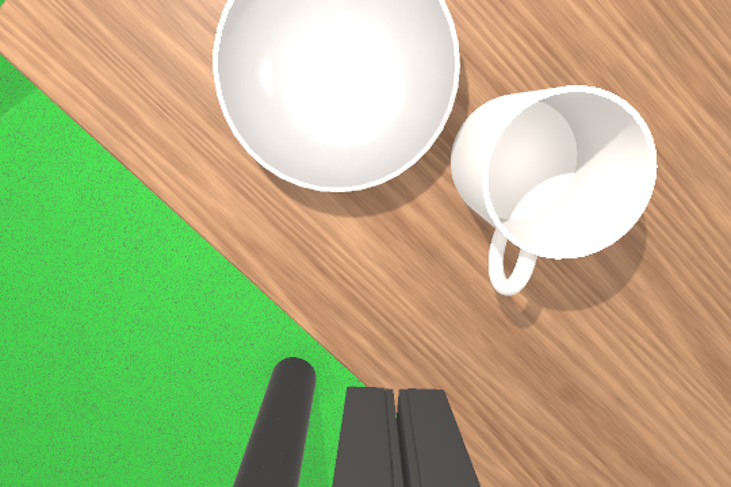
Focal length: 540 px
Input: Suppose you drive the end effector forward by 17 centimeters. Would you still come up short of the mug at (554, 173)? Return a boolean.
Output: True
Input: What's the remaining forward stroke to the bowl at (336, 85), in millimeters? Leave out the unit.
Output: 303
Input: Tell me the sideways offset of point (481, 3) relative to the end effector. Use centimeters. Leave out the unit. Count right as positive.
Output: 7.8
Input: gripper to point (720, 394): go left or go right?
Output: right
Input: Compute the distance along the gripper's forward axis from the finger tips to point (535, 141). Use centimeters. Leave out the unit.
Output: 29.6
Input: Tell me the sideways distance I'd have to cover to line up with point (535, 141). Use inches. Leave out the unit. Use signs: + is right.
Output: 4.7
